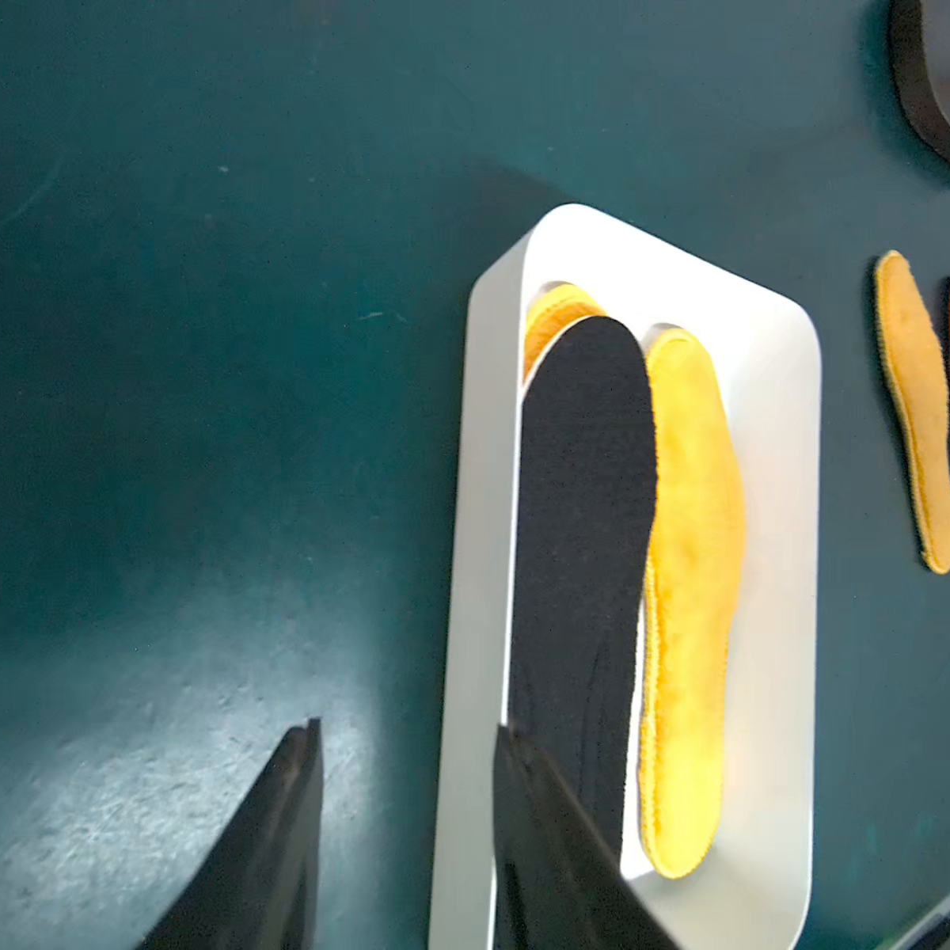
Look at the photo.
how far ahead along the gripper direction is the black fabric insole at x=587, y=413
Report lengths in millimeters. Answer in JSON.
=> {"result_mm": 127}
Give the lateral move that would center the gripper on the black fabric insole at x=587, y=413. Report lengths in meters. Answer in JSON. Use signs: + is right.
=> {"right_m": 0.066}
